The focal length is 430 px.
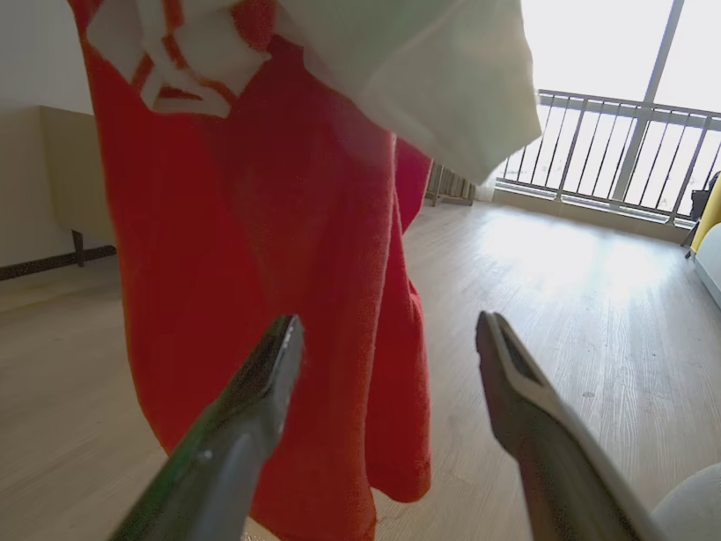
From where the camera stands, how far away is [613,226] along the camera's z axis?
3.135 metres

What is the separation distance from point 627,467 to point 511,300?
2.601ft

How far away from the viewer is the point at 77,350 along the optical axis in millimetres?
1066

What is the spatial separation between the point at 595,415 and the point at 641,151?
2835mm

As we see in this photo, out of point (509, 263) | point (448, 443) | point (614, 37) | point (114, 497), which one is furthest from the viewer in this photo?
point (614, 37)

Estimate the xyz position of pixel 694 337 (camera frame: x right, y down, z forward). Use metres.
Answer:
(1.194, 0.240, 1.494)

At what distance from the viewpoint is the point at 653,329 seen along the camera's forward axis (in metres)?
1.515

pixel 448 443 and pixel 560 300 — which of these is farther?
pixel 560 300

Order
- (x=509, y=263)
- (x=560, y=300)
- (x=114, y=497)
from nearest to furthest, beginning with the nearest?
(x=114, y=497) < (x=560, y=300) < (x=509, y=263)

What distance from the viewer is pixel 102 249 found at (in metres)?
1.582

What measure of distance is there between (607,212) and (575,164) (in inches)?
18.70

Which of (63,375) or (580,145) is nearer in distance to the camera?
(63,375)

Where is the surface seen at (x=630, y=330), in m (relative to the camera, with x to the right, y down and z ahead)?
(0.955, 0.215, 1.493)

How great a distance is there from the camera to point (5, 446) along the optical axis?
30.97 inches

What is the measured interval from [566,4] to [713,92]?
47.69 inches

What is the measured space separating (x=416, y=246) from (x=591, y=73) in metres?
2.260

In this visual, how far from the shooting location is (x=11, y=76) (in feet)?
3.981

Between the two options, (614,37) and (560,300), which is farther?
(614,37)

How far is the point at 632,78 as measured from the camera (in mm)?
3004

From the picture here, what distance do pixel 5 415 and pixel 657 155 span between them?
12.279ft

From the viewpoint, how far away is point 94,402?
35.89 inches

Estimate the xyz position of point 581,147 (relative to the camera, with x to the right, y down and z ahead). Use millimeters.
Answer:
(1729, -958, 3284)

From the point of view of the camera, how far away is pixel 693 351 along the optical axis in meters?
1.402
